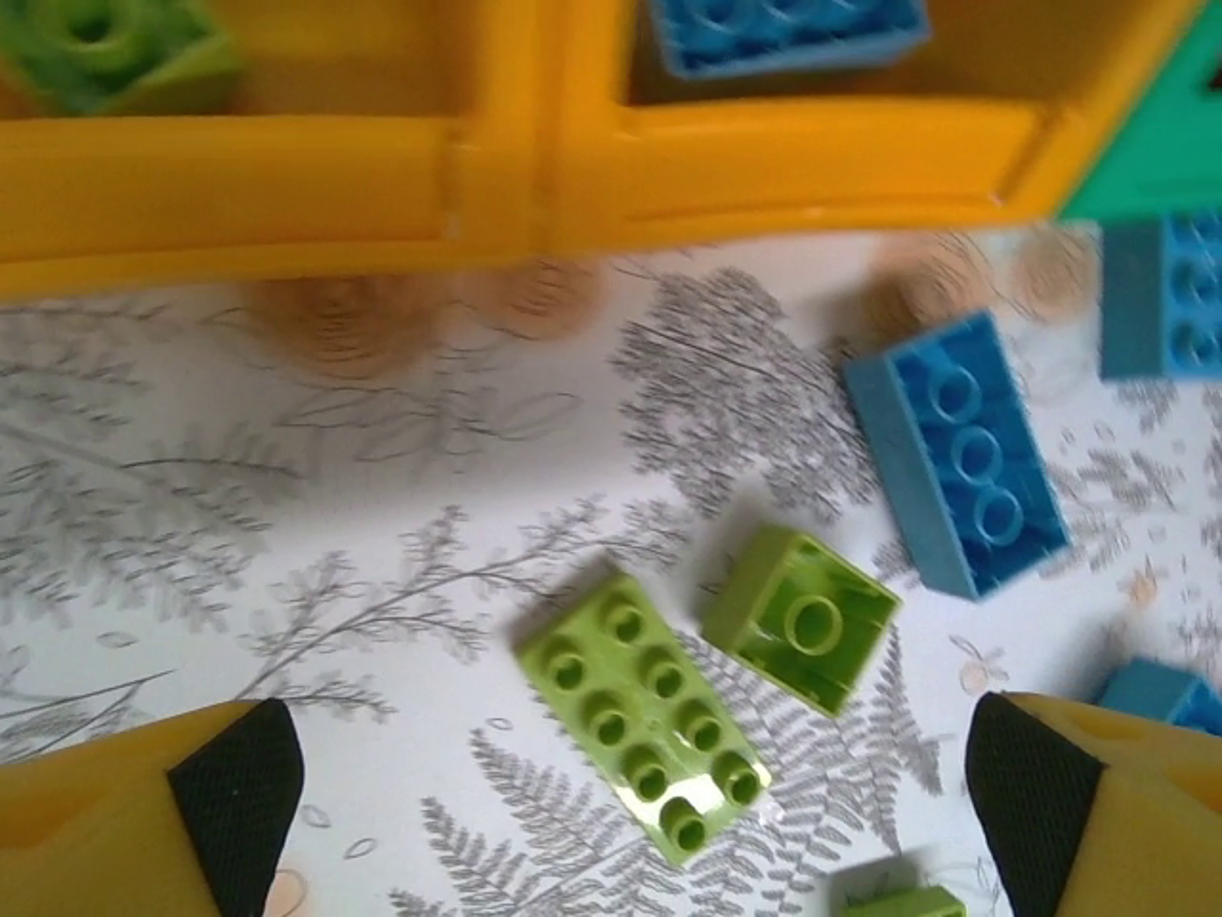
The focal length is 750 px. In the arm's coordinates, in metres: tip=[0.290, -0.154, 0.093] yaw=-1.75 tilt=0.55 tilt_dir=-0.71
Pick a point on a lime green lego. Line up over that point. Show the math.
Lime green lego: pixel (608, 667)
Going straight down, the gripper lands at: (526, 617)
Offset right in the image ≈ 0.016 m
Offset up in the image ≈ -0.010 m
Image right, in the arm's axes = (cos(yaw), sin(yaw)) = (cos(-1.75), sin(-1.75)) = (-0.178, -0.984)
Image up, in the arm's axes = (-sin(yaw), cos(yaw)) = (0.984, -0.178)
Move = offset right × image right + offset up × image up = 0.016 × (-0.178, -0.984) + (-0.010) × (0.984, -0.178) = (-0.013, -0.014) m
New position = tip + move = (0.290, -0.154) + (-0.013, -0.014) = (0.277, -0.168) m
Distance to move = √((-0.013)² + (-0.014)²) = 0.019 m
Lined up to begin with (within 0.02 m)? 0.019 < 0.02, so yes
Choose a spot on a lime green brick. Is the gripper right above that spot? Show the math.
Lime green brick: pixel (73, 56)
Going straight down, the gripper lands at: (526, 617)
Offset right in the image ≈ -0.080 m
Offset up in the image ≈ 0.104 m
Image right, in the arm's axes = (cos(yaw), sin(yaw)) = (cos(-1.75), sin(-1.75)) = (-0.178, -0.984)
Image up, in the arm's axes = (-sin(yaw), cos(yaw)) = (0.984, -0.178)
Move = offset right × image right + offset up × image up = -0.080 × (-0.178, -0.984) + 0.104 × (0.984, -0.178) = (0.117, 0.060) m
New position = tip + move = (0.290, -0.154) + (0.117, 0.060) = (0.407, -0.094) m
Distance to move = √(0.117² + 0.060²) = 0.131 m
Lined up (within 0.02 m)? 0.131 ≥ 0.02, so no
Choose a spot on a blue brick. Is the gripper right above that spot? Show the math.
Blue brick: pixel (936, 400)
Going straight down, the gripper lands at: (526, 617)
Offset right in the image ≈ 0.093 m
Offset up in the image ≈ 0.048 m
Image right, in the arm's axes = (cos(yaw), sin(yaw)) = (cos(-1.75), sin(-1.75)) = (-0.178, -0.984)
Image up, in the arm's axes = (-sin(yaw), cos(yaw)) = (0.984, -0.178)
Move = offset right × image right + offset up × image up = 0.093 × (-0.178, -0.984) + 0.048 × (0.984, -0.178) = (0.031, -0.100) m
New position = tip + move = (0.290, -0.154) + (0.031, -0.100) = (0.321, -0.254) m
Distance to move = √(0.031² + (-0.100)²) = 0.105 m
Lined up (within 0.02 m)? 0.105 ≥ 0.02, so no
